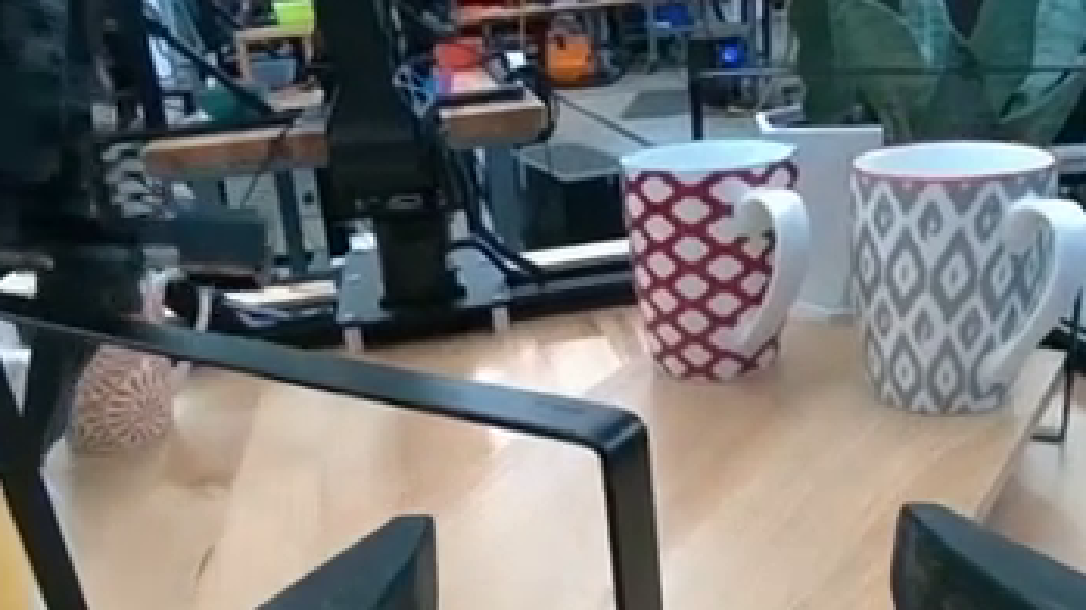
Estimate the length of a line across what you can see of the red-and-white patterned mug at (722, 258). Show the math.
Actual size ≈ 8.5 cm
Edge pixels: (632, 270), (811, 247)
Size in pixels = √((811 − 632)² + (270 − 247)²) = 180 px
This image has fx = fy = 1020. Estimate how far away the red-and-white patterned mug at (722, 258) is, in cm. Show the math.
Distance = focal length × actual size / size in pixels = 1020 × 8.5 / 180 = 48.2 cm
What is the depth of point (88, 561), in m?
0.47
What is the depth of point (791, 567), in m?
0.33
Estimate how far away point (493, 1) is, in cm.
378.5
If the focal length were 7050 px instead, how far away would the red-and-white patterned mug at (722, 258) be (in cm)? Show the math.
Distance = focal length × actual size / size in pixels = 7050 × 8.5 / 180 = 332.9 cm
